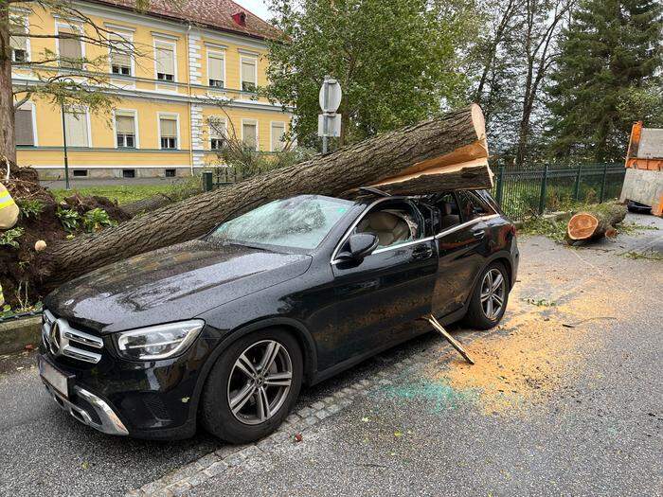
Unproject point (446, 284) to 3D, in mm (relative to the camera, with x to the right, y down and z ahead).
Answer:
(1002, 313, 4242)

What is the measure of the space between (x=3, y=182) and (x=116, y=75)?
2548 cm

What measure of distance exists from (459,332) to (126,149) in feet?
92.5

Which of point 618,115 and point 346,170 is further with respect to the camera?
point 618,115

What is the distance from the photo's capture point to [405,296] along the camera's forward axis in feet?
12.5

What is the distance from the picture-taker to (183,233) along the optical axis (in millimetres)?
5348

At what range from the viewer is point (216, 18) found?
105 feet

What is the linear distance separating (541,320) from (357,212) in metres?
2.91

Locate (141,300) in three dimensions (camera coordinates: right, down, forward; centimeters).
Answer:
(-107, 29, 275)

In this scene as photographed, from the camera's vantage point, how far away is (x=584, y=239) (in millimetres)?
10070

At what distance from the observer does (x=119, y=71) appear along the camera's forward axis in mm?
28531

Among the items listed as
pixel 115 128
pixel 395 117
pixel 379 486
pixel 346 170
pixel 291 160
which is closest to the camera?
pixel 379 486

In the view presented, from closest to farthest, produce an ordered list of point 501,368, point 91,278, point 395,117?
point 91,278, point 501,368, point 395,117

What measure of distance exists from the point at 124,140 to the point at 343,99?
19.1m

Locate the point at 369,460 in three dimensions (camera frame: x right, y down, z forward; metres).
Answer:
(0.22, 1.21, 2.77)

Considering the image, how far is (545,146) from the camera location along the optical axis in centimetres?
3056

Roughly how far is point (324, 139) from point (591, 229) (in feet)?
18.6

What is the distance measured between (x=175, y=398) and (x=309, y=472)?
32.5 inches

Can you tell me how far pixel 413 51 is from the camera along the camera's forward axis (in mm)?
13781

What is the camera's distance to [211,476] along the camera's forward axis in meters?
2.60

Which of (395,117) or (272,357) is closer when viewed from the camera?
(272,357)

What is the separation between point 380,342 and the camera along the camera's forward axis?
3689mm

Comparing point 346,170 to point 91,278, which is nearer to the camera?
point 91,278
